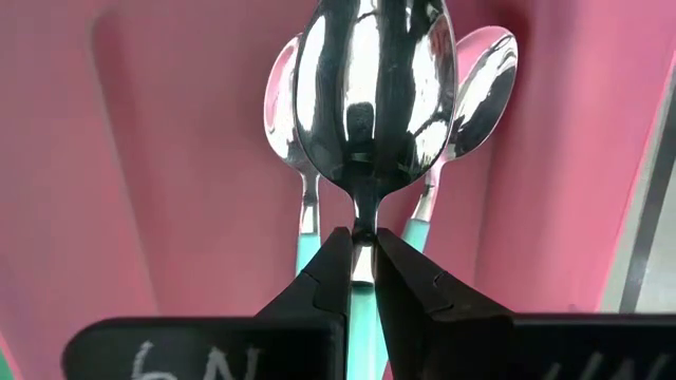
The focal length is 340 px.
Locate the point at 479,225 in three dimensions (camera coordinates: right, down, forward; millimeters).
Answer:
(74, 20, 177)

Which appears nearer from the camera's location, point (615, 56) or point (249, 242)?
point (615, 56)

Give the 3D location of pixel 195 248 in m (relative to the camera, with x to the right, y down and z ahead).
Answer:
(-0.068, 0.030, 0.166)

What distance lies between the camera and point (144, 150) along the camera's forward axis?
0.147 m

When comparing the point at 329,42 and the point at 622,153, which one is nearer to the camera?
the point at 329,42

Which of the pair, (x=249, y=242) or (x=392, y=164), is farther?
(x=249, y=242)

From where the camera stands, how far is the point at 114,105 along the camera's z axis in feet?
0.457

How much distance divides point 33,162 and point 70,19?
0.198 ft

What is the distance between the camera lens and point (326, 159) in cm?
9.2

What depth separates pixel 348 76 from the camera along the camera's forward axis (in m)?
0.083

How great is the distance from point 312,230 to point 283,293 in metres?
0.093

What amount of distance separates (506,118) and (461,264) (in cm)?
8.0

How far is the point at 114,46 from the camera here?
5.19 inches

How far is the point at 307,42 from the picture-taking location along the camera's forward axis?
0.082 m

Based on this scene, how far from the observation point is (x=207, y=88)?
0.141m

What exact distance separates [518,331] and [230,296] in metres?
0.164

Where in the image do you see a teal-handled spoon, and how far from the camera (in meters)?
[372,101], 0.085 meters

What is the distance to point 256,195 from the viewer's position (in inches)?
6.32
